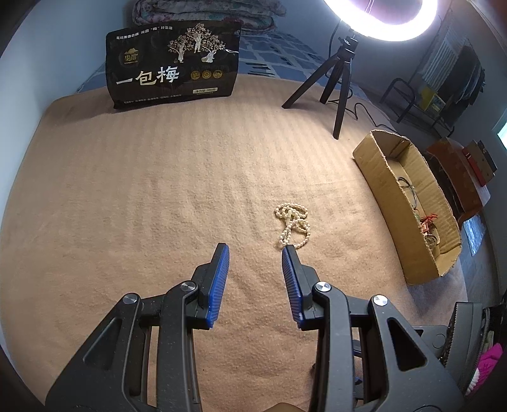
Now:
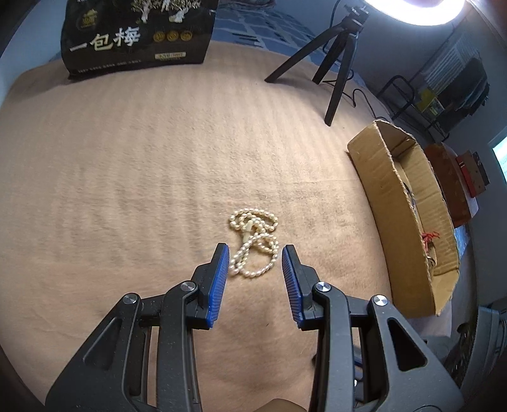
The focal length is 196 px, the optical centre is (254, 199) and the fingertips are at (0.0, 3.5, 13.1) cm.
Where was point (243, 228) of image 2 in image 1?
[285, 216]
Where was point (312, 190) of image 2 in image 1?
[329, 189]
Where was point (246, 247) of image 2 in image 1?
[289, 228]
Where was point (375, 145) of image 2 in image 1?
[372, 150]
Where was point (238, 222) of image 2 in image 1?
[281, 212]
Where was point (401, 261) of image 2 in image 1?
[403, 236]
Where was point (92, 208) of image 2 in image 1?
[170, 209]
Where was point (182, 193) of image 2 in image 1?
[240, 195]
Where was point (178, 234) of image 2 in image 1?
[241, 223]
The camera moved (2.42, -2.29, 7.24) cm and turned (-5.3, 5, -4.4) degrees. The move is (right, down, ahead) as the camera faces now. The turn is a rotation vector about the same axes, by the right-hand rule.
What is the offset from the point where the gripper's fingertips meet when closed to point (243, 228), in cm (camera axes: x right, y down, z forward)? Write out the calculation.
Match in image 1: (285, 216)
Lens distortion: small
Without the rotation = (285, 216) rotated by (5.3, -5, 4.4) degrees = (267, 199)
Parallax in y = 199 - 228 = -29 px
Pixels from centre = 199 - 199 = 0 px
Depth = (focal length · move down - pixels from centre · move ahead) / parallax = (196 · (-2.29) - 0 · 7.24) / (-29) = (-448.84 - 0) / (-29) = -448.84 / (-29) = 15.5 cm
Right of the camera = (x - centre x) · depth / focal length = (243 - 254) · 15.5 / 196 = -0.9 cm
Down from the camera = (y - centre y) · depth / focal length = (228 - 199) · 15.5 / 196 = 2.3 cm
From the fingertips = (right, down, depth) - fingertips = (-0.9, 2.3, 15.5) - (0.0, 3.5, 13.1) = (-0.9, -1.2, 2.4) cm
If I closed now, would that point be between the fingertips? no
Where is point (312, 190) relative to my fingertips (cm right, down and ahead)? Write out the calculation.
Match in image 1: (329, 189)
Lens distortion: small
Without the rotation = (329, 189) rotated by (5.3, -5, 4.4) degrees = (312, 176)
Parallax in y = 176 - 190 = -14 px
Pixels from centre = 176 - 199 = -23 px
Depth = (focal length · move down - pixels from centre · move ahead) / parallax = (196 · (-2.29) - (-23) · 7.24) / (-14) = (-448.84 - (-166.52)) / (-14) = -282.32 / (-14) = 20.2 cm
Right of the camera ≈ 6.2 cm
Down from the camera ≈ -1.0 cm
From the fingertips = (right, down, depth) - fingertips = (6.2, -1.0, 20.2) - (0.0, 3.5, 13.1) = (6.2, -4.5, 7.1) cm
If I closed now, would that point be between the fingertips? no
